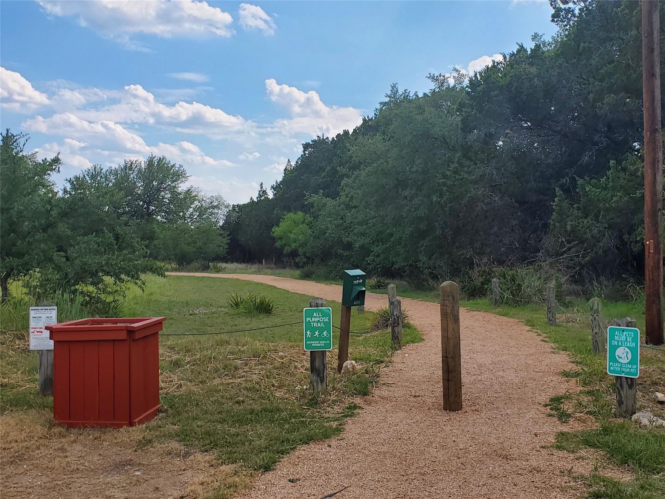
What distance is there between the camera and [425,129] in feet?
84.5

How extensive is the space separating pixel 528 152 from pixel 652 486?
803 inches

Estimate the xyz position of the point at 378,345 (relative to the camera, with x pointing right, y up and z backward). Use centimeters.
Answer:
(84, -175, -1059)

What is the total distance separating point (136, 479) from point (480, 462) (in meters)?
2.89

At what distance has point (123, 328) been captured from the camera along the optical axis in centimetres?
611

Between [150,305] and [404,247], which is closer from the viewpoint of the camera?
[150,305]

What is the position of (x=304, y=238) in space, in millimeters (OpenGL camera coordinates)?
(-2158, 802, -44000)

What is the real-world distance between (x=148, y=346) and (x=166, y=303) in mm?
13085

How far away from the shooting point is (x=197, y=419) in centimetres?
631

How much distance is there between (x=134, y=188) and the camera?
6016 cm

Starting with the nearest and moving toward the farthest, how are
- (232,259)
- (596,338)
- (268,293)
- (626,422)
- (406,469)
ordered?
(406,469) < (626,422) < (596,338) < (268,293) < (232,259)

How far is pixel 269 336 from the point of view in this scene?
39.4 feet

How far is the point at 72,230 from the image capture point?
13258 mm

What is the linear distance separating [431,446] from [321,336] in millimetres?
2019

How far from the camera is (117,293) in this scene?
14.6 m

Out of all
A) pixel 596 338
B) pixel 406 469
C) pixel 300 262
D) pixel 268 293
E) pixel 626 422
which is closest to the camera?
pixel 406 469

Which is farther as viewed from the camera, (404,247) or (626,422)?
(404,247)

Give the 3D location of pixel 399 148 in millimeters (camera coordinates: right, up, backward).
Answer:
(3106, 4685, -26828)

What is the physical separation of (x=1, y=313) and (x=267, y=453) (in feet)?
24.7

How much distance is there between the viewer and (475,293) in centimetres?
1997

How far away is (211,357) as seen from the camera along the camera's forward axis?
9227 millimetres

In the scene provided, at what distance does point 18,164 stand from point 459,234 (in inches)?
655
